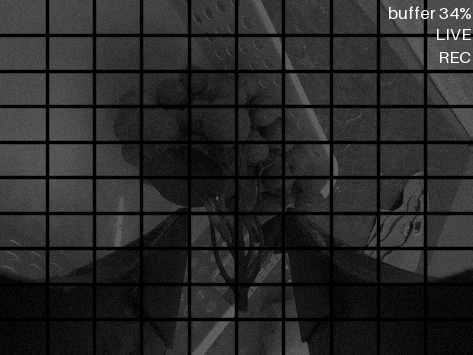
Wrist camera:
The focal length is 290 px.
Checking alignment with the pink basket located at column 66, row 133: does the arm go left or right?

left

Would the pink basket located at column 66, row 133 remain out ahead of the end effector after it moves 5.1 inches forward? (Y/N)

N

